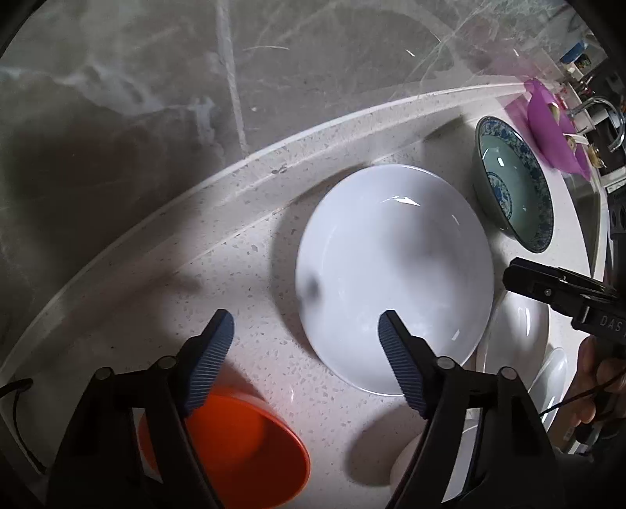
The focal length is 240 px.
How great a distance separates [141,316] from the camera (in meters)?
0.165

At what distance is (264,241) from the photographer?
0.187m

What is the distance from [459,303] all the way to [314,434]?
177 mm

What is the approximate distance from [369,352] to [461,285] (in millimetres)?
108

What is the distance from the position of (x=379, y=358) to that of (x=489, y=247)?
0.534 ft

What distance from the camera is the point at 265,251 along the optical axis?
185mm

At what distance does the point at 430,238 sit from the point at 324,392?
155 millimetres

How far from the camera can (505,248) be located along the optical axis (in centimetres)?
21.6

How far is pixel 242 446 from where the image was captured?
6.17 inches

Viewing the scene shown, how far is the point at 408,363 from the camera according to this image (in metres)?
0.073

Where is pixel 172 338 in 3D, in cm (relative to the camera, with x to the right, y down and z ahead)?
(-10.9, 7.0, 16.5)

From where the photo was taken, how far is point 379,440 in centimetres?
17.6

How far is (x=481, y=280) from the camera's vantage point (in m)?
0.196

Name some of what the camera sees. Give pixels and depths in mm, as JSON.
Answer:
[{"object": "round orange plastic bowl", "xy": [243, 446], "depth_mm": 157}, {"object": "glossy white ceramic bowl", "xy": [395, 274], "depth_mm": 184}]

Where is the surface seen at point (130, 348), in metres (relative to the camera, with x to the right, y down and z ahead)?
(-0.157, 0.086, 0.160)
